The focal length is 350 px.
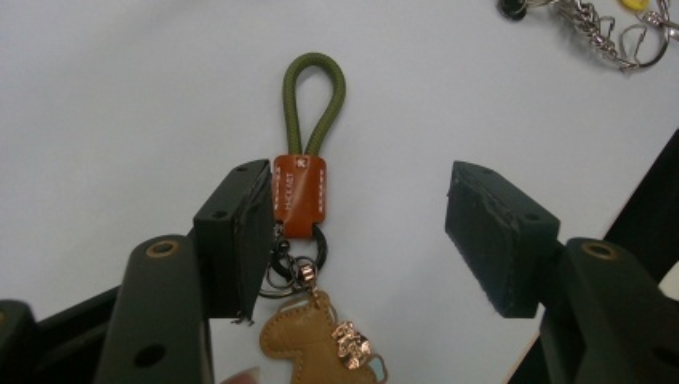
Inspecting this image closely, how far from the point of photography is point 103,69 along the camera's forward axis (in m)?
0.180

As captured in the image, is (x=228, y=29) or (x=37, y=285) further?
(x=228, y=29)

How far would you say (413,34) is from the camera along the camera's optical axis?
0.218 m

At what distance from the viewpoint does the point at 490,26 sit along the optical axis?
0.230m

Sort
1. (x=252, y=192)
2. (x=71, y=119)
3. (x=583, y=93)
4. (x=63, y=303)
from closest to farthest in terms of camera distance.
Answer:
(x=252, y=192) < (x=63, y=303) < (x=71, y=119) < (x=583, y=93)

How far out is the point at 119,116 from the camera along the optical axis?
17.4 centimetres

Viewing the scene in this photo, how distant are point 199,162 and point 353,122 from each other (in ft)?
0.274

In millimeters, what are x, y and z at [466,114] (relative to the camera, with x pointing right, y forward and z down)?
(76, 206, -46)

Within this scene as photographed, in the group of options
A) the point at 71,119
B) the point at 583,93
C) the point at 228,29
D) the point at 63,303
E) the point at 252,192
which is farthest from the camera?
the point at 583,93

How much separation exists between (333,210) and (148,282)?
0.385 ft

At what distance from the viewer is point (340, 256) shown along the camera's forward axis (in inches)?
6.70

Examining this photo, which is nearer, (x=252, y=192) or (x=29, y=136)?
(x=252, y=192)

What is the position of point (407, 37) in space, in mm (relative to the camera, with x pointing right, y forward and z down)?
(42, 217, -97)

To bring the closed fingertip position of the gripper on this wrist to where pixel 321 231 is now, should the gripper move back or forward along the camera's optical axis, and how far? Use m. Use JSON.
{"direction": "forward", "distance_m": 0.059}

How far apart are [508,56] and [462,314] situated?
166mm

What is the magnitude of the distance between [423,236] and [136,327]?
0.480 feet

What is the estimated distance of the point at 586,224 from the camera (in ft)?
0.645

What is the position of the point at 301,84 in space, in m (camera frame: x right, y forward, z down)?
(-0.021, 0.195, -0.061)

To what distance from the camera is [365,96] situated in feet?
0.654

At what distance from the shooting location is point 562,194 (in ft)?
0.656

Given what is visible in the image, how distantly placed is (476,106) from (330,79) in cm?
8.9

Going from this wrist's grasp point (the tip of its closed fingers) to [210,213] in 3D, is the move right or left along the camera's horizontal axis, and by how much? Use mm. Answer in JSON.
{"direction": "left", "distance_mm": 34}

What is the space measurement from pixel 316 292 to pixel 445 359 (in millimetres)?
70

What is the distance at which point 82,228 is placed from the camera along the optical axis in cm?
15.6

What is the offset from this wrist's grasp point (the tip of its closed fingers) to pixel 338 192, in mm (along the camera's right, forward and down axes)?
(-5, 72, 5)

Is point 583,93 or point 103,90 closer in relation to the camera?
point 103,90

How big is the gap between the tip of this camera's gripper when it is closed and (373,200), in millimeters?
75
